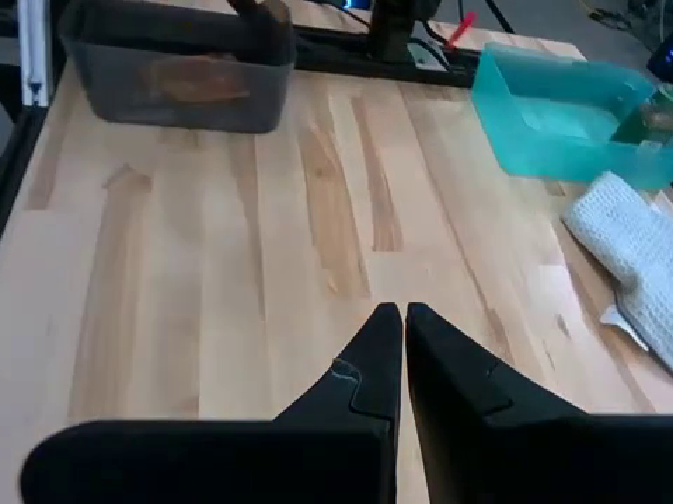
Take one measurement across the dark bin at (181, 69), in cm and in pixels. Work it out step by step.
Physical size ≈ 18.4 cm
Edges: (75, 62), (291, 70)
Size in the image = sqrt((291 - 75)^2 + (70 - 62)^2) = 216 px
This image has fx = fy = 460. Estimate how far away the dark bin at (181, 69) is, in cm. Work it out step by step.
Depth = focal length * physical size / size in the image = 460 * 18.4 / 216 = 39.2 cm
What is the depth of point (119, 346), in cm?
30.6
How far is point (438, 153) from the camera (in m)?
0.527
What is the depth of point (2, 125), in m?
1.546
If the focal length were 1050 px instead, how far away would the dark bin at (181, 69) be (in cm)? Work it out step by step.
Depth = focal length * physical size / size in the image = 1050 * 18.4 / 216 = 89.4 cm
